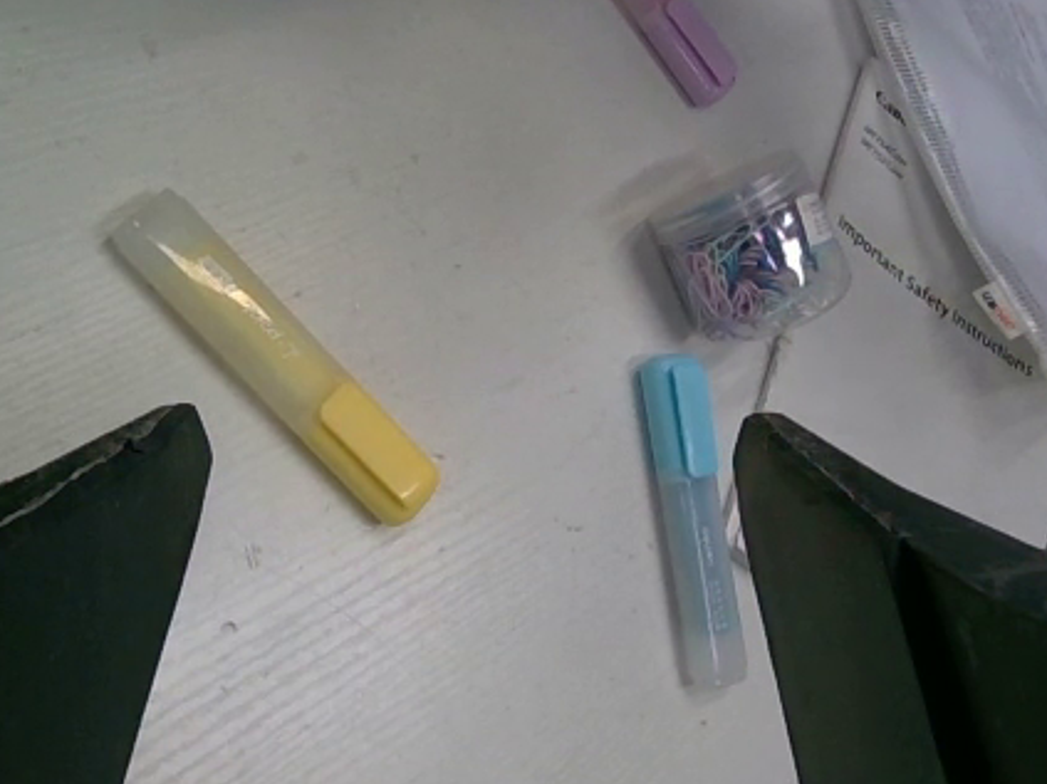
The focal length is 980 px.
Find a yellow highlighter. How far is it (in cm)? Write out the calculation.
Pixel: (169, 246)
Endpoints: (136, 209), (420, 509)
Size in the image = sqrt((420 - 136)^2 + (509 - 209)^2) = 413 px
Physical size: about 11.7 cm
Depth = focal length * physical size / size in the image = 980 * 11.7 / 413 = 27.8 cm
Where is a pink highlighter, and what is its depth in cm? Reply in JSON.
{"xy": [659, 11], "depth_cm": 38.6}
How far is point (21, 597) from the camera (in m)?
0.095
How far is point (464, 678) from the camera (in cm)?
29.8
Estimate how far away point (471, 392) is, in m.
0.320
